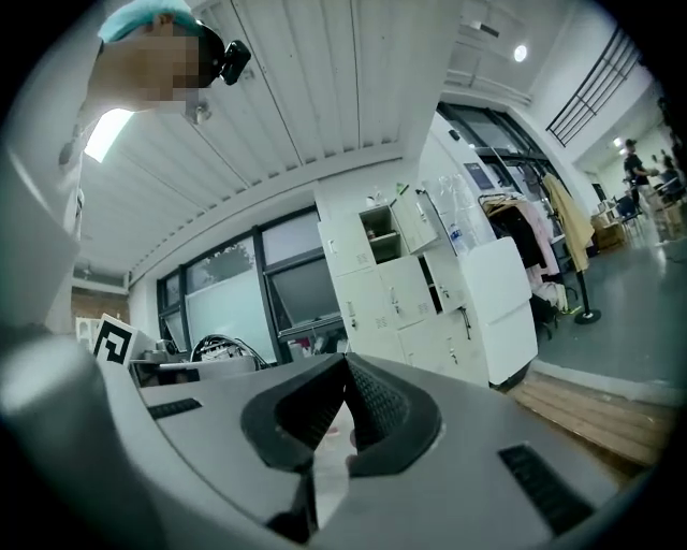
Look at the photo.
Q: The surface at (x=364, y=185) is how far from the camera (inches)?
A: 68.3 inches
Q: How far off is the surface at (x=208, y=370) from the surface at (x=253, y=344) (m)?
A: 2.107 metres
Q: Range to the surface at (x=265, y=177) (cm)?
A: 171.2 centimetres
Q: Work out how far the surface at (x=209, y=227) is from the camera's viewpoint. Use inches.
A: 71.9 inches
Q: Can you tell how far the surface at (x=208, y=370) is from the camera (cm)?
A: 11.7 centimetres
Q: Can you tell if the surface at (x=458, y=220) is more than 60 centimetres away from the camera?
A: Yes
